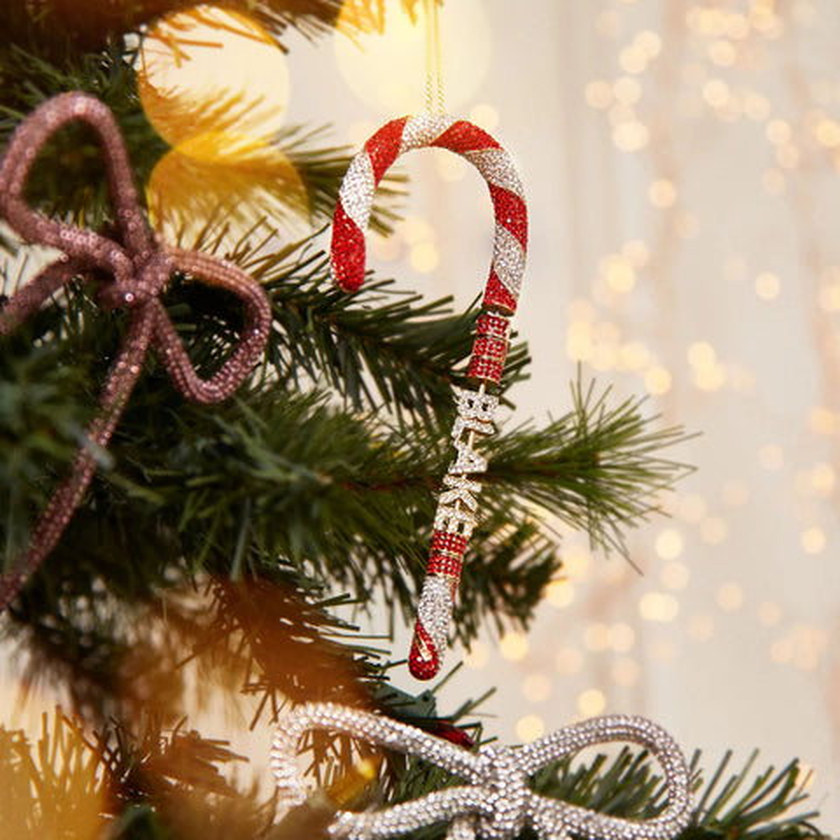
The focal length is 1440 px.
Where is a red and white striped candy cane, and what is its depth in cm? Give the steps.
Position in the image: (485, 340)
Opposite edges: (433, 114), (438, 671)
Apparent span = √((438 - 433)² + (671 - 114)²) = 557 px
Actual span ≈ 14.2 cm
Distance = focal length × actual span / apparent span = 1440 × 14.2 / 557 = 36.7 cm
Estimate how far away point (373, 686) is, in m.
0.36
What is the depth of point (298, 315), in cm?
37.0
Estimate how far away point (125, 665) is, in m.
0.39
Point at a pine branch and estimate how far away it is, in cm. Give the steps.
Position in the image: (364, 336)
Opposite edges: (231, 256), (508, 385)
Apparent span = √((508 - 231)² + (385 - 256)²) = 306 px
Actual span ≈ 8.1 cm
Distance = focal length × actual span / apparent span = 1440 × 8.1 / 306 = 38.1 cm
